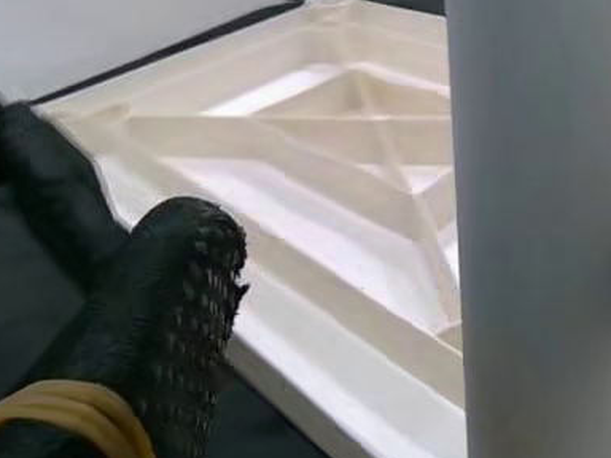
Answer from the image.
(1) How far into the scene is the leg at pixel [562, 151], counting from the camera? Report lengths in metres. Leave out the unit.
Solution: 0.08
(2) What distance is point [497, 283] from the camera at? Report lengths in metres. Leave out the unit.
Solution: 0.10
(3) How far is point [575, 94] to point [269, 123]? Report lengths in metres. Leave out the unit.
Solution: 0.39
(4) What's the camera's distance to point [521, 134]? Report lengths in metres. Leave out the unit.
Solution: 0.08
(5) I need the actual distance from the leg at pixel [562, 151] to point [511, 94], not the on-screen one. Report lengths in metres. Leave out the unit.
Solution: 0.01
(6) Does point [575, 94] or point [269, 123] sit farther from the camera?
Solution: point [269, 123]
